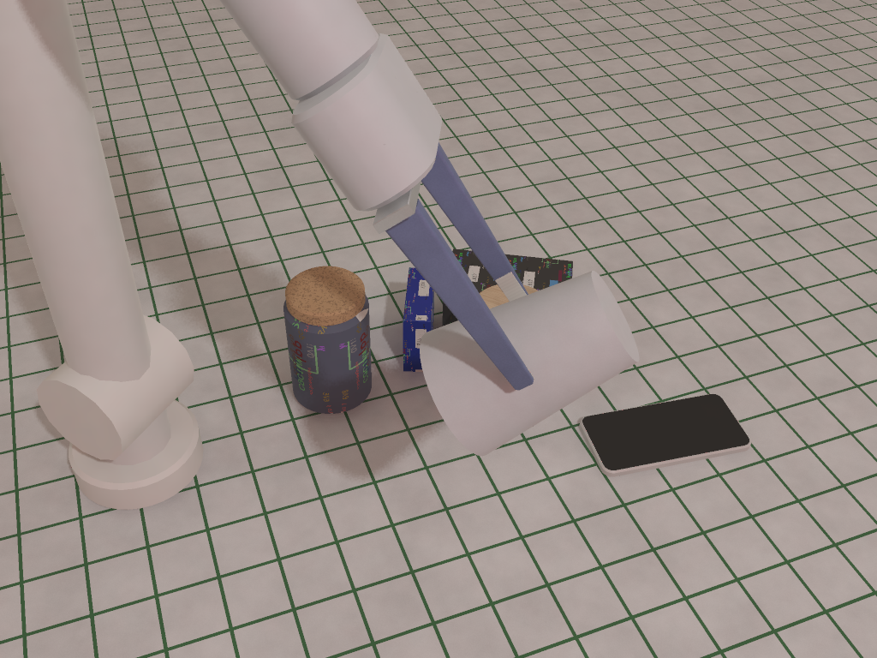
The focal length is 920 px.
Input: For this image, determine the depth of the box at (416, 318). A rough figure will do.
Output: I'd estimate 90 centimetres.
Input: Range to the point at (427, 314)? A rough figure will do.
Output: I'd estimate 90 centimetres.
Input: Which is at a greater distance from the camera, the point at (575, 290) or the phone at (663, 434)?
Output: The phone at (663, 434) is further away.
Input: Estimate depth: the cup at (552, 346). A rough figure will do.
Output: The cup at (552, 346) sits about 50 centimetres away.
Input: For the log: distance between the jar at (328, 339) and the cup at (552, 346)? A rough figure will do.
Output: Somewhere around 36 centimetres.
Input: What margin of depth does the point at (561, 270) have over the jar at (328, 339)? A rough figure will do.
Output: Just about 14 centimetres.
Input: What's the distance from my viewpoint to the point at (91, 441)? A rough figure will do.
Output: 76 centimetres.
